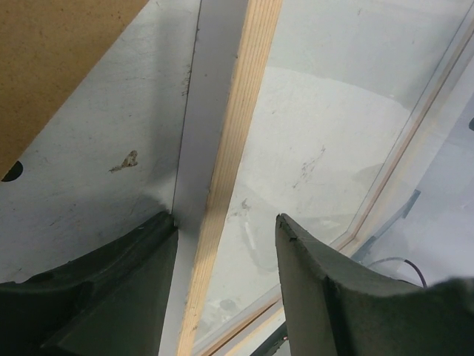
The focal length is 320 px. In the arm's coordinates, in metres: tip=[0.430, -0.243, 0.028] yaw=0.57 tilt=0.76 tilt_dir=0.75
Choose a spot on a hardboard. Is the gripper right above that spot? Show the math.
Hardboard: pixel (12, 51)
Spot straight below the gripper: (222, 218)
Gap right in the image ~ -0.050 m
Gap up in the image ~ 0.087 m
Image right, in the arm's axes = (cos(yaw), sin(yaw)) = (cos(0.57), sin(0.57)) = (0.842, 0.540)
Image up, in the arm's axes = (-sin(yaw), cos(yaw)) = (-0.540, 0.842)
Move = gap right * image right + gap up * image up = -0.050 * (0.842, 0.540) + 0.087 * (-0.540, 0.842) = (-0.089, 0.046) m
New position = tip + move = (0.430, -0.243) + (-0.089, 0.046) = (0.341, -0.197) m
Length of the move = sqrt((-0.089)**2 + 0.046**2) = 0.100 m
Lined up (within 0.02 m)? 0.100 >= 0.02, so no
